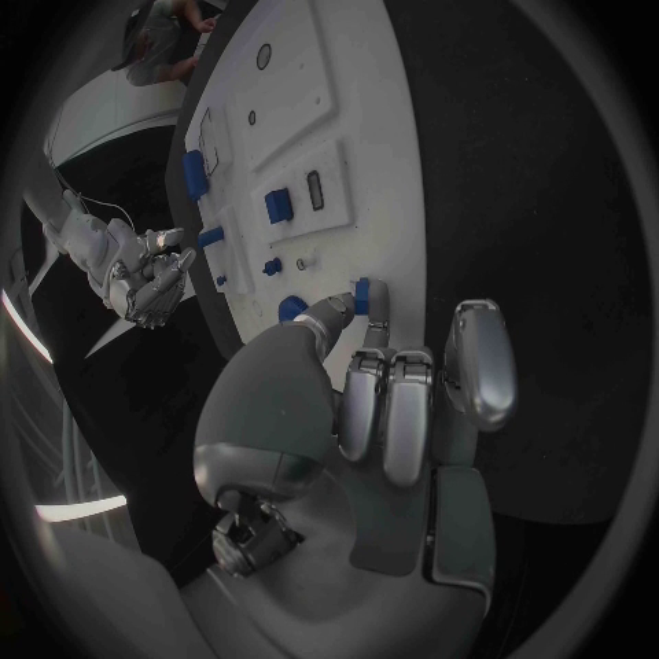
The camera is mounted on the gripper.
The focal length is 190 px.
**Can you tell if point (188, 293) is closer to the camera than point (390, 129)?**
no

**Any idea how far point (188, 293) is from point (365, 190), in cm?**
159.8

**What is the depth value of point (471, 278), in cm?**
9.9

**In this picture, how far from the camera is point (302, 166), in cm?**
12.4

